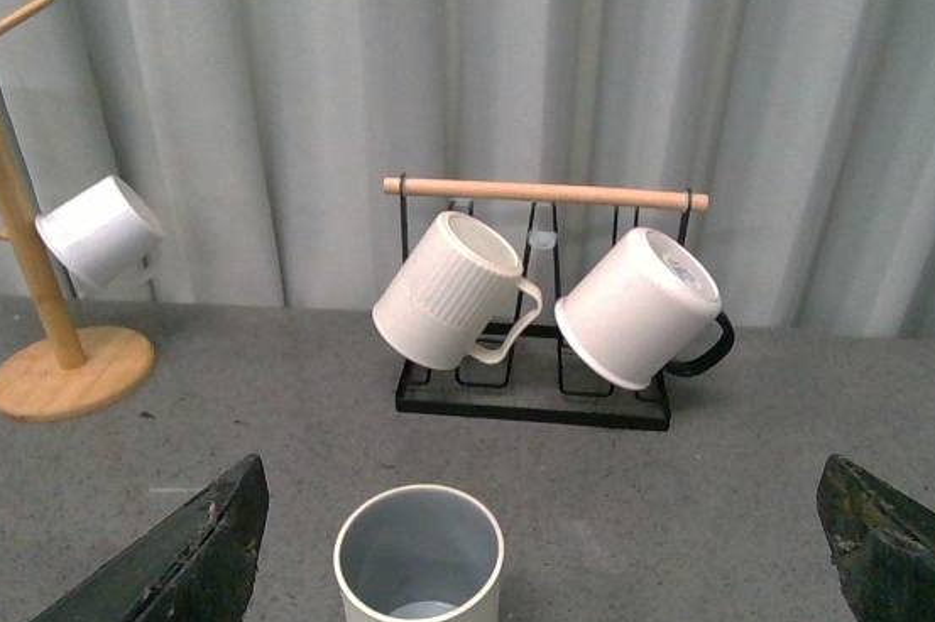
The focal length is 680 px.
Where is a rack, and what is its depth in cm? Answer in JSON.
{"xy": [76, 372], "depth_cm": 58.2}
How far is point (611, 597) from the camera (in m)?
0.41
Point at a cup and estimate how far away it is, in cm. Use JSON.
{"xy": [418, 555], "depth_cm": 38.2}
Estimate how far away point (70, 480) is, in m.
0.49
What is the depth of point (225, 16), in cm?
55.3
